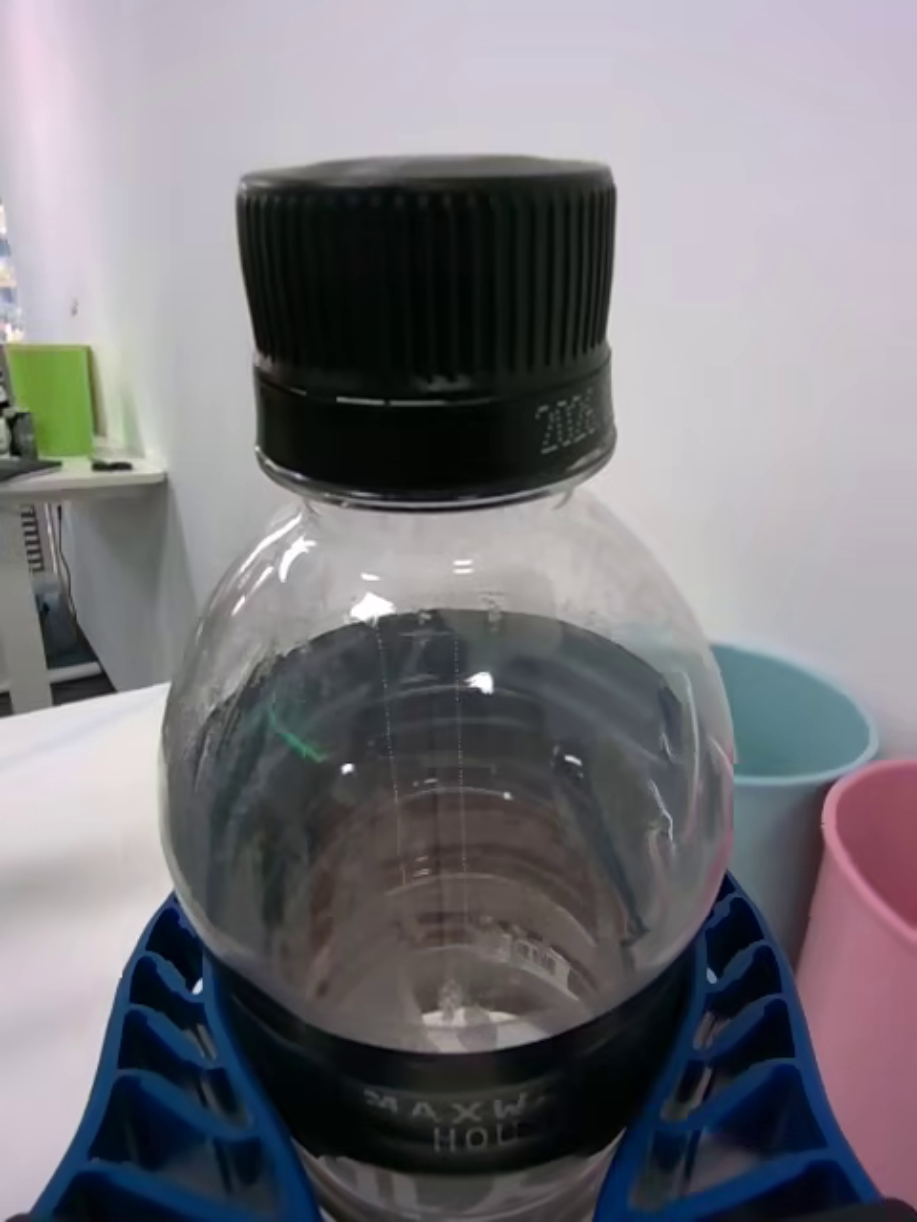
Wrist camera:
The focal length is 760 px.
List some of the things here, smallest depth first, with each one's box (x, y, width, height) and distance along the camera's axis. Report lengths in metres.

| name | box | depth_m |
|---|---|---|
| pink cup | [797, 760, 120, 447] | 0.260 |
| light blue cup | [713, 645, 166, 319] | 0.427 |
| green box | [6, 344, 88, 114] | 1.638 |

